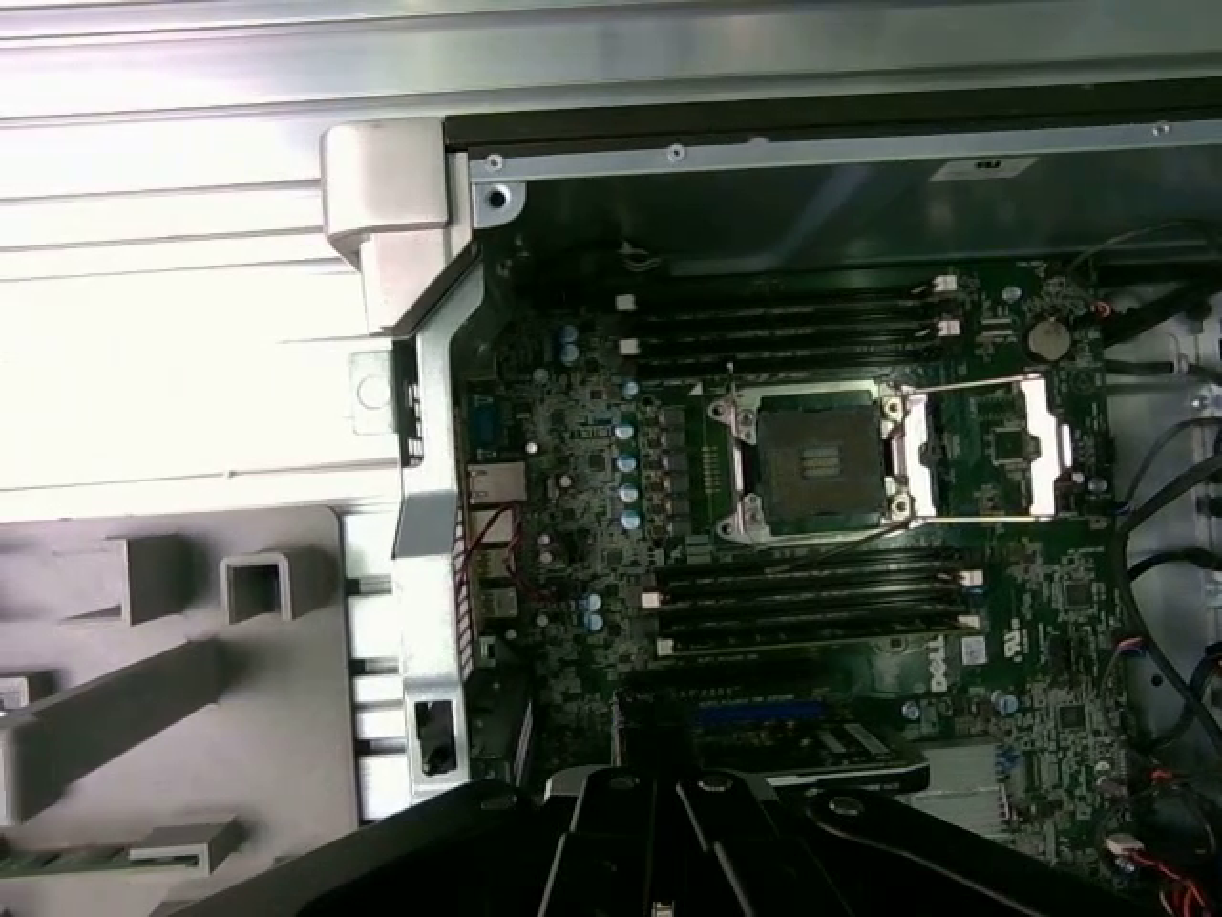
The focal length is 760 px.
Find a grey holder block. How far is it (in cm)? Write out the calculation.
Pixel: (155, 562)
Edges: (127, 539), (127, 623)
Span in pixels = 623 − 539 = 84 px
True span ≈ 3.6 cm
Depth = focal length × true span ÷ span in pixels = 760 × 3.6 ÷ 84 = 32.6 cm
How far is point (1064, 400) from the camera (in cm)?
36.3
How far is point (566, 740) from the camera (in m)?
0.35
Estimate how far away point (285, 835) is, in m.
0.36
